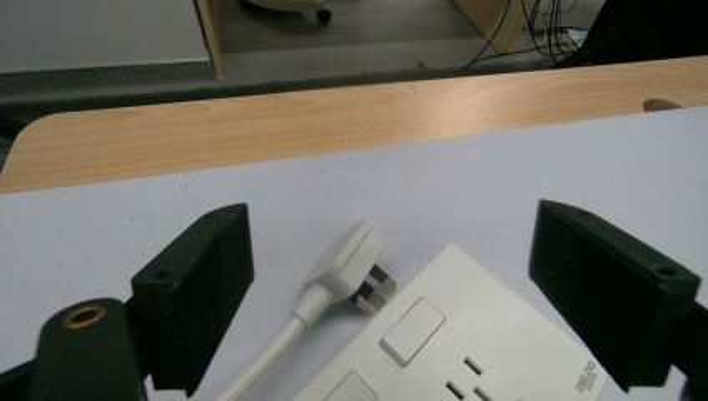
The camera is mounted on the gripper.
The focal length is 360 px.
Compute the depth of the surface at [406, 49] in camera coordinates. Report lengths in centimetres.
153.1
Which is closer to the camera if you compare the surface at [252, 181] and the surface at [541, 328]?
surface at [541, 328]
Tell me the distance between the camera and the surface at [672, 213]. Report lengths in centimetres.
23.9
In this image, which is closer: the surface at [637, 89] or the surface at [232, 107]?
surface at [232, 107]
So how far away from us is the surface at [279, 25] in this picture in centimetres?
156.7
